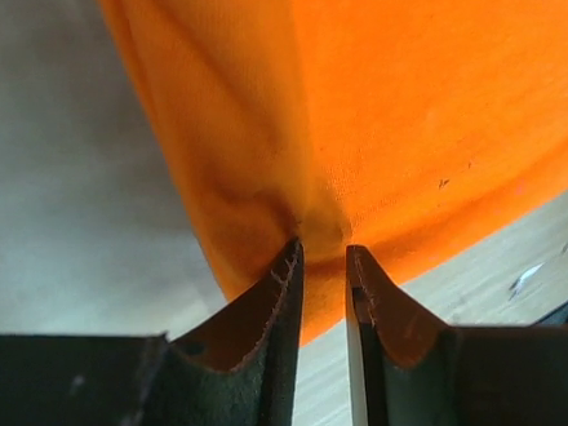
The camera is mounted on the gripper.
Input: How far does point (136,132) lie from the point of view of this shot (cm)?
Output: 10.4
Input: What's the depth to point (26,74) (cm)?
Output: 8.7
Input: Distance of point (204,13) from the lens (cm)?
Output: 9.0
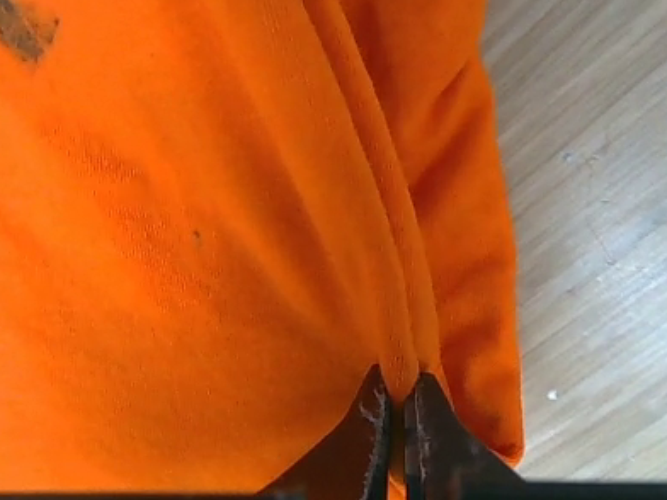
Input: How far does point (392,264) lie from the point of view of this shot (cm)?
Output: 14.1
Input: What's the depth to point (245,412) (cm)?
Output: 17.6
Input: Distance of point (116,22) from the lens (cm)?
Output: 15.5
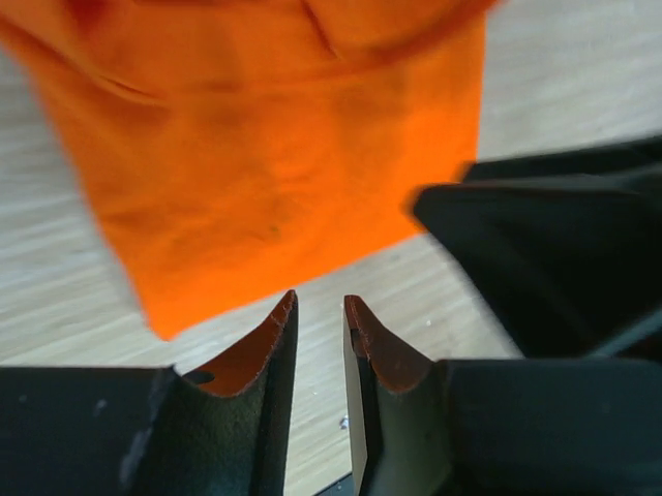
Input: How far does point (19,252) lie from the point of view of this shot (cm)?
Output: 16.9
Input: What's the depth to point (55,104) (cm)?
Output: 14.5
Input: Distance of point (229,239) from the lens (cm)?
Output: 19.7
